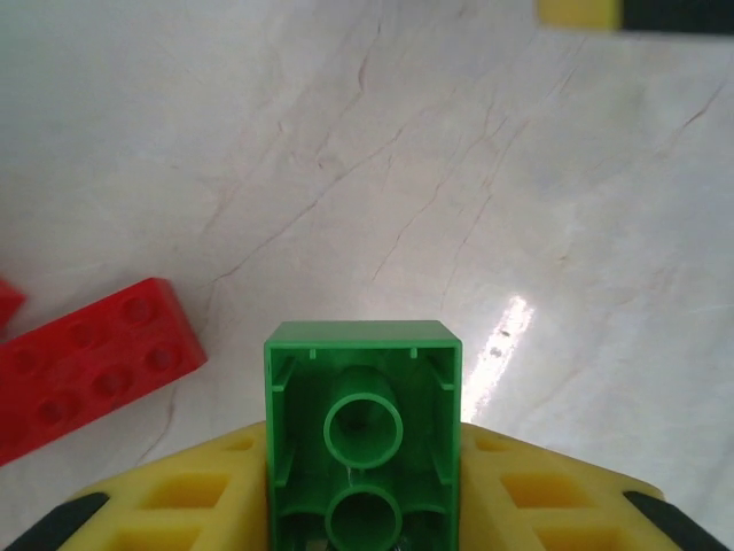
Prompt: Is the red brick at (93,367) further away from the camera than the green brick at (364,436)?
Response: yes

